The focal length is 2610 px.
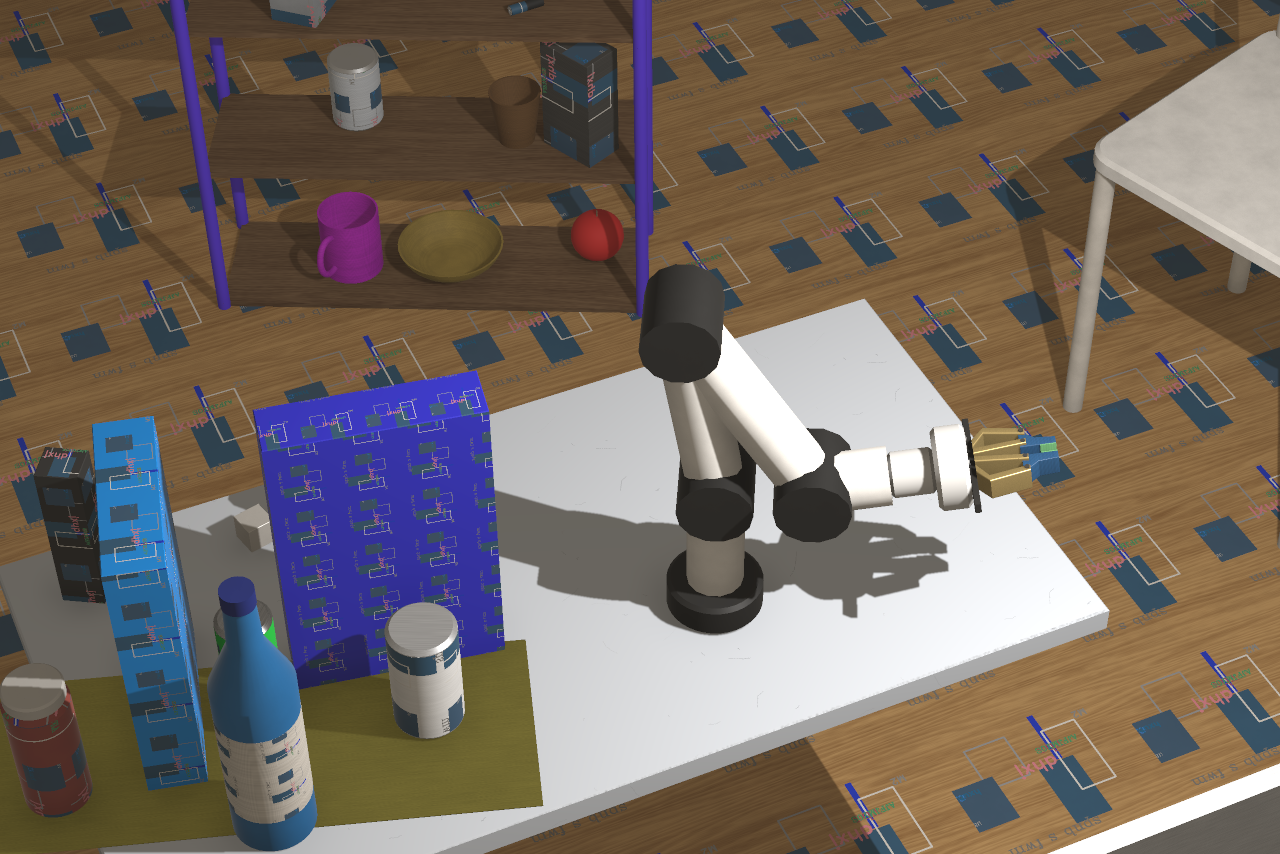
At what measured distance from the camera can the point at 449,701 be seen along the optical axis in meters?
2.381

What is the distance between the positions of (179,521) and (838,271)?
1588mm

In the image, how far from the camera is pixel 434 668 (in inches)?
92.11

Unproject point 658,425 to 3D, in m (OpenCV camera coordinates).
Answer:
(0.019, -0.002, 2.711)

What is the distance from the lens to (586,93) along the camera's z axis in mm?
3659

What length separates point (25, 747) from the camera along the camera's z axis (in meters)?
2.273

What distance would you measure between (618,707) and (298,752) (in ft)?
1.082

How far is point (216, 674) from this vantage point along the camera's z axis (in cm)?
219.3

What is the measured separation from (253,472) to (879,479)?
1.513m

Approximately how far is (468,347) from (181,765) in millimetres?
1566

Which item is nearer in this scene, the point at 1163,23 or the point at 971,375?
the point at 971,375

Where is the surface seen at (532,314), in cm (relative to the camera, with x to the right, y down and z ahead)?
(-16.1, -16.8, 390.3)

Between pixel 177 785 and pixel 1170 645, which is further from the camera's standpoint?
pixel 1170 645

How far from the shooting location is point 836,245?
4.013m

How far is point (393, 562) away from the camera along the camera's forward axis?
2368 mm

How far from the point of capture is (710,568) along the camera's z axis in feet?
8.079

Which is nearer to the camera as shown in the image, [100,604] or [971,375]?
[100,604]

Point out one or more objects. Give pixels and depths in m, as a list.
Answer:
- can [425, 670]: 2.338 m
- bottle [259, 729]: 2.202 m
